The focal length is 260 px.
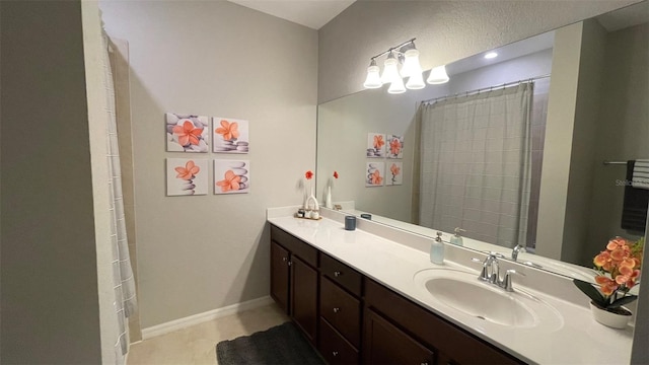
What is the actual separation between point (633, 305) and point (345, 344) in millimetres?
1261

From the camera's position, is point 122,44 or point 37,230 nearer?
point 37,230

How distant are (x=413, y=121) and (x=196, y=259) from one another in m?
2.10

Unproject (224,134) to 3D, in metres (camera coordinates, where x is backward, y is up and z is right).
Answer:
(-2.22, 0.41, -0.85)

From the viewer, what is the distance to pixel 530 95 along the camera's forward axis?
129 centimetres

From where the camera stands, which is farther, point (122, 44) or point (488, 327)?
point (122, 44)

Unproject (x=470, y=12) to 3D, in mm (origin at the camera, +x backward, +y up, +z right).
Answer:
(-1434, 937, 803)

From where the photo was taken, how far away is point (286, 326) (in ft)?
7.20

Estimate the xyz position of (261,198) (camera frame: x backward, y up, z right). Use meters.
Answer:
(-2.47, -0.15, -0.60)

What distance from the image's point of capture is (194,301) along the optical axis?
2.24m

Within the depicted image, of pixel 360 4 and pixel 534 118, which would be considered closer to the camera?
pixel 534 118

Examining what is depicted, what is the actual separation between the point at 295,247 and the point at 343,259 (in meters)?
0.62

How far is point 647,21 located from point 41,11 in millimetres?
1748

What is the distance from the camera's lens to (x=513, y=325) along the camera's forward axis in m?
1.01

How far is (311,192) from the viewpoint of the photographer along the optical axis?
2721 mm

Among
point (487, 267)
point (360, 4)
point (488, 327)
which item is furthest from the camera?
point (360, 4)

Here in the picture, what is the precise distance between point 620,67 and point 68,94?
1.70 meters

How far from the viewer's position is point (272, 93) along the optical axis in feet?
8.04

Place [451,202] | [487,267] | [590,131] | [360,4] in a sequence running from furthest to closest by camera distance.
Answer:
[360,4], [451,202], [487,267], [590,131]

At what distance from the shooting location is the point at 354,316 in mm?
1447

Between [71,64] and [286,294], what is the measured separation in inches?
84.1

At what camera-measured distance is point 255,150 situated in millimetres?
2393

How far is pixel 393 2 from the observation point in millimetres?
1856
